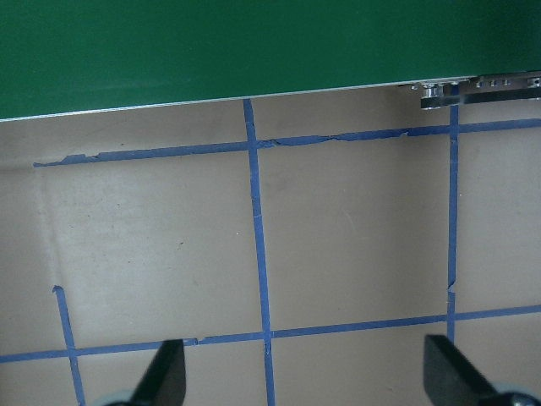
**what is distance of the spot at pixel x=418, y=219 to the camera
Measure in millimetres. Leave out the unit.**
482

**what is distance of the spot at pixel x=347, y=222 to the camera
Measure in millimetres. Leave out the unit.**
479

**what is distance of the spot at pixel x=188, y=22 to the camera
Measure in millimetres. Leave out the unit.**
359

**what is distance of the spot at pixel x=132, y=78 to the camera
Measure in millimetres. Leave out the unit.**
365

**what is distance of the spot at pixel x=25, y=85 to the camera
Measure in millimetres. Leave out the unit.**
362

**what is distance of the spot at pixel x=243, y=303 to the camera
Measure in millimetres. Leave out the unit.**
492

